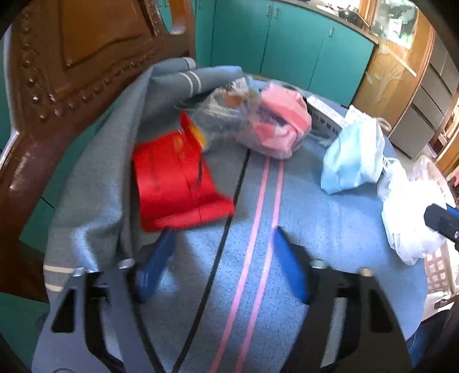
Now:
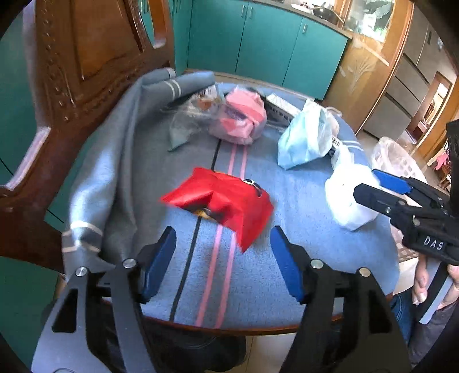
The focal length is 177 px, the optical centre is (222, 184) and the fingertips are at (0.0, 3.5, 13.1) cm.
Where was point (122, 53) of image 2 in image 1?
[127, 35]
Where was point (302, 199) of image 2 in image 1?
[346, 235]
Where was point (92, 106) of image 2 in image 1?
[80, 99]
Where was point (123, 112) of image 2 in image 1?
[125, 108]
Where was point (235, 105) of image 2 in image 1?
[273, 105]
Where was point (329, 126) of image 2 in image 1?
[382, 142]
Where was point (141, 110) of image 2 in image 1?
[149, 106]
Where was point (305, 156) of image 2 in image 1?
[356, 179]
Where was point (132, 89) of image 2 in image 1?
[139, 80]
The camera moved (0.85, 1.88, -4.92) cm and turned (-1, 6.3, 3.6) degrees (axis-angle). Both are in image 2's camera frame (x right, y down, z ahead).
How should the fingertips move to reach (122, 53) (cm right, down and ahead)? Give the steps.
In image 1: (127, 35)
Lens distortion: large, but it mostly cancels out here
Corrected for the turn = (127, 35) rotated by (1, -6.3, -3.6) degrees = (88, 26)
Parallax in x = 88 − 122 = -34 px
Pixels from centre = 88 − 222 = -134 px
Depth = (focal length × move right − pixels from centre × move ahead) ÷ parallax = (177 × 0.85 − (-134) × (-4.92)) ÷ (-34) = (150.45 − 659.28) ÷ (-34) = -508.83 ÷ (-34) = 15.0 cm
Right of the camera ≈ -12.7 cm
Down from the camera ≈ -16.7 cm
Offset = (right, down, depth) − fingertips = (-12.7, -16.7, 15.0) − (0.0, 3.5, 13.1) = (-12.7, -20.2, 1.9) cm
If I closed now, would that point be between the fingertips? no
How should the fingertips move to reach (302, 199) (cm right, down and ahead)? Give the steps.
In image 1: (346, 235)
Lens distortion: too large to triangulate
Depth by eye ≈ 18.4 cm
Right of the camera ≈ 9.0 cm
Down from the camera ≈ 1.7 cm
Offset = (right, down, depth) − fingertips = (9.0, 1.7, 18.4) − (0.0, 3.5, 13.1) = (9.0, -1.8, 5.3) cm
If I closed now, would that point be between the fingertips? no
